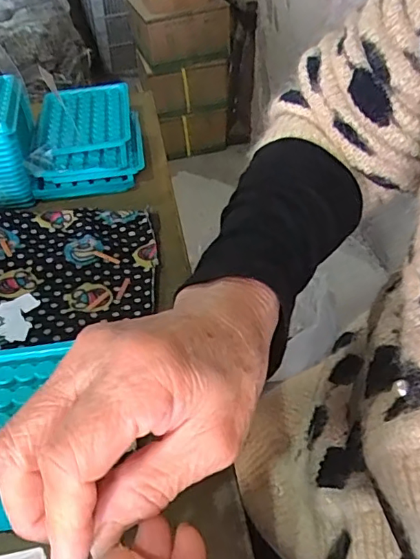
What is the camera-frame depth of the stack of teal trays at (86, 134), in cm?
52.4
